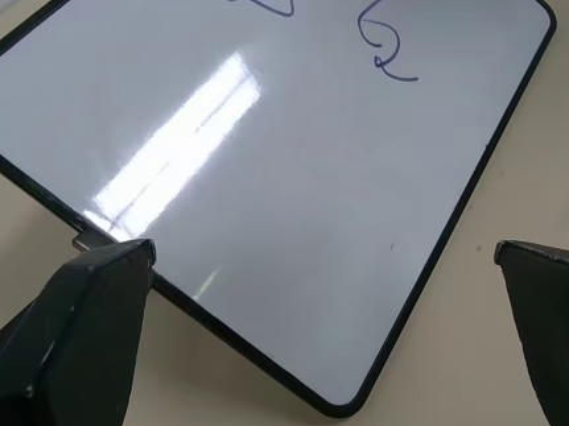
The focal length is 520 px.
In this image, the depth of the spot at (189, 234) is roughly 20 cm.
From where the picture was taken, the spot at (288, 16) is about 25 cm away.
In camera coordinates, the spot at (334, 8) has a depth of 26 cm.
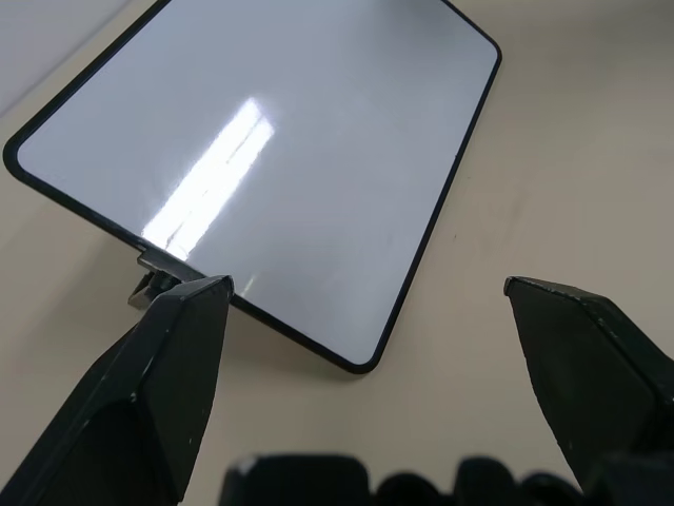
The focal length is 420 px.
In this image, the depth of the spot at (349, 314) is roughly 22 cm.
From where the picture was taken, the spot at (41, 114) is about 18 cm away.
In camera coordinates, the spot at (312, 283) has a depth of 22 cm.
